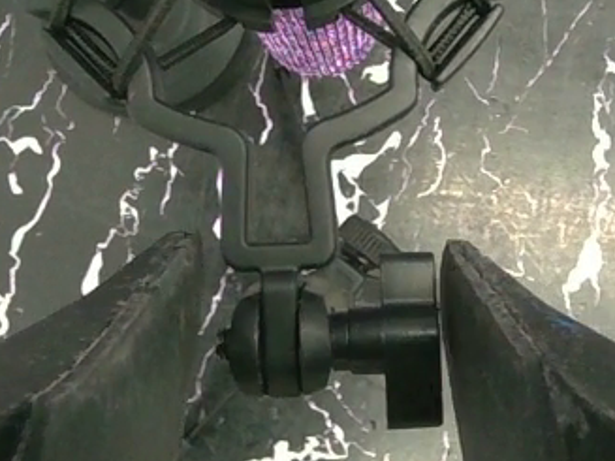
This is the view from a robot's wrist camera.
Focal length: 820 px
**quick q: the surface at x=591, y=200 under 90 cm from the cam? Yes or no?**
yes

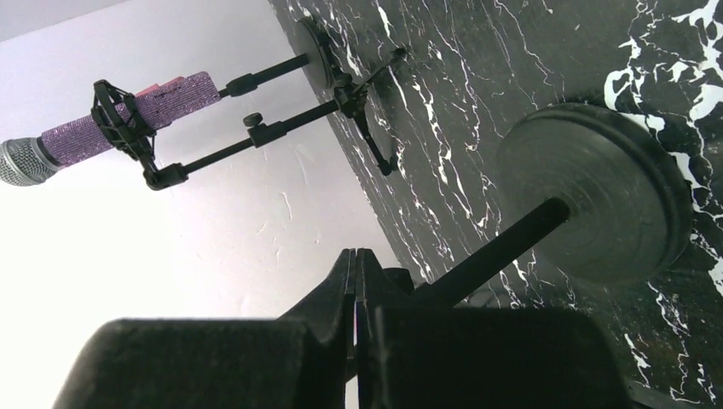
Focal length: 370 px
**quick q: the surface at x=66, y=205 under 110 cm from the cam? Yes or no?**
yes

